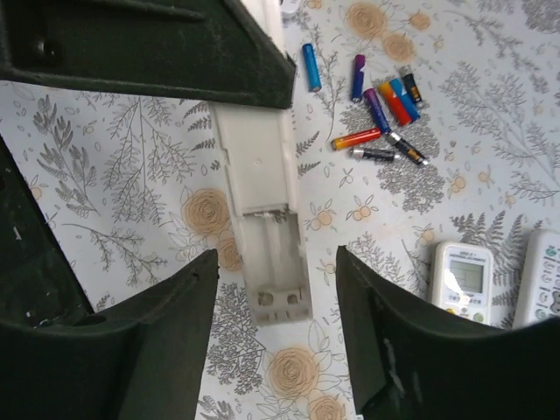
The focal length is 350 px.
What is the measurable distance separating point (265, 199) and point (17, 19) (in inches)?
3.48

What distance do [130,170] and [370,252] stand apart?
0.213 meters

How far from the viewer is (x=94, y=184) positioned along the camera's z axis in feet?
0.918

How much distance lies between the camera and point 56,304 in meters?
0.266

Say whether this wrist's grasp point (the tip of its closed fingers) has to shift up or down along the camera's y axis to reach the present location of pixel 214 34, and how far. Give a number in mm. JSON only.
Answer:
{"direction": "up", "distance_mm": 73}

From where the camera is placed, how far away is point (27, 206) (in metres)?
0.275

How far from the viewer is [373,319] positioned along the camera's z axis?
9.0cm

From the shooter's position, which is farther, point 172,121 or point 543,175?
point 543,175

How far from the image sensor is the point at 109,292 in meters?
0.268

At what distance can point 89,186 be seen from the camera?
27.9 centimetres

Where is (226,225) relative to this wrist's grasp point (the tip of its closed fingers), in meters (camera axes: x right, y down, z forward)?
(-0.044, -0.010, 0.137)

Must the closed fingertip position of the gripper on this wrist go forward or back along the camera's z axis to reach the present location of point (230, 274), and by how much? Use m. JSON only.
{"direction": "forward", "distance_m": 0.131}

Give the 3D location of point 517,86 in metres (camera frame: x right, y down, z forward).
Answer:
(0.234, -0.126, 0.336)

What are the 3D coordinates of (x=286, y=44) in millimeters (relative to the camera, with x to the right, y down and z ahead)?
(6, -157, 316)

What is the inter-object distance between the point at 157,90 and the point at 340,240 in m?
0.217

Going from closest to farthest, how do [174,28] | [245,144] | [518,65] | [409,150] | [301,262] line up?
[174,28] → [245,144] → [301,262] → [409,150] → [518,65]

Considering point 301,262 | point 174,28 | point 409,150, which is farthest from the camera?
point 409,150

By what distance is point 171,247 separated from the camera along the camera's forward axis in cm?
27.9

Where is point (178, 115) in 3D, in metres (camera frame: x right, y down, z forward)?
(-0.088, -0.084, 0.296)

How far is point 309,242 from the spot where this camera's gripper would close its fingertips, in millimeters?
144

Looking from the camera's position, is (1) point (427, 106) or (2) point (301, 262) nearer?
(2) point (301, 262)

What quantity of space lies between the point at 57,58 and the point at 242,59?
0.180 ft

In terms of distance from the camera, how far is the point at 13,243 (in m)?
0.270

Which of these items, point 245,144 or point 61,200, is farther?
point 61,200

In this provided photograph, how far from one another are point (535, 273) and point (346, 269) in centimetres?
25.0

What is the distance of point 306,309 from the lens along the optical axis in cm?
15.8
